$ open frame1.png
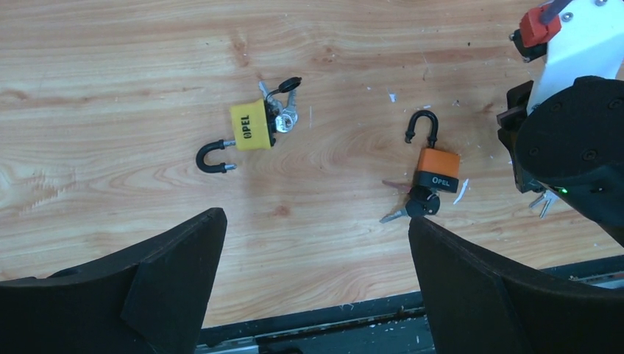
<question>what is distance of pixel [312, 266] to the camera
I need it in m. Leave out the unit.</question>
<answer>0.351</answer>
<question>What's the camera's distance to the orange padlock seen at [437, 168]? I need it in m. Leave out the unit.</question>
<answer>0.342</answer>
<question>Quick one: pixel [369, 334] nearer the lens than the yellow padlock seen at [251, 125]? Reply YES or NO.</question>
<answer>NO</answer>
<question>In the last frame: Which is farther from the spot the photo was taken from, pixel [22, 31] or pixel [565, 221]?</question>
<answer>pixel [565, 221]</answer>
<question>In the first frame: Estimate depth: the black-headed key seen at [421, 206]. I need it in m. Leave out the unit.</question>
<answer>0.343</answer>
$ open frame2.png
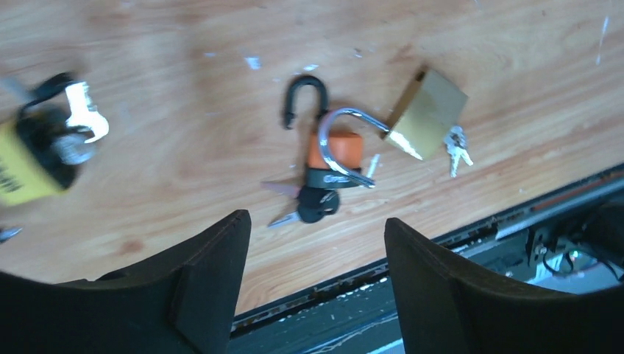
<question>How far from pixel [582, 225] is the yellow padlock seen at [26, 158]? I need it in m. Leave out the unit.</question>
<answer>0.567</answer>
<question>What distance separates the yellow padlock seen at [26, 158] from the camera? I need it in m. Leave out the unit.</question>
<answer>0.178</answer>
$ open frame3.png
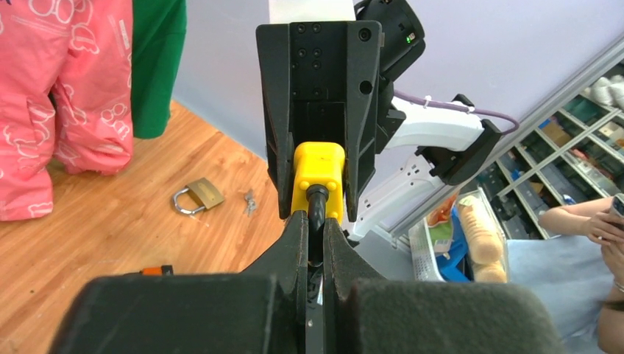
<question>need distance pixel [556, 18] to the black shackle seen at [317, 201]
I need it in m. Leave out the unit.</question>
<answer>0.773</answer>
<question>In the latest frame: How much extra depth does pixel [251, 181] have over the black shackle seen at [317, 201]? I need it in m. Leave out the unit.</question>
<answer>0.631</answer>
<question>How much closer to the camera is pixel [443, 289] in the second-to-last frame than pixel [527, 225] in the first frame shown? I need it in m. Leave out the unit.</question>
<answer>0.309</answer>
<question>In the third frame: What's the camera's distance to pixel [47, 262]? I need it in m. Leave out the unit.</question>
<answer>0.419</answer>
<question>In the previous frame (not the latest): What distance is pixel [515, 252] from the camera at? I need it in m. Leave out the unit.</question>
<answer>0.418</answer>
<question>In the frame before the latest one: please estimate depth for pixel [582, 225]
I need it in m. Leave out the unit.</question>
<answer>0.411</answer>
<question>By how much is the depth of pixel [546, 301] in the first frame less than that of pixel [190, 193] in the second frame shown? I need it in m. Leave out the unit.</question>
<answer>0.188</answer>
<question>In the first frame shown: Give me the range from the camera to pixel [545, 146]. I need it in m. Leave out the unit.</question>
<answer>0.168</answer>
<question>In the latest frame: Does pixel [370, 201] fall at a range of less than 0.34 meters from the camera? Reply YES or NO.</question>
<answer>NO</answer>
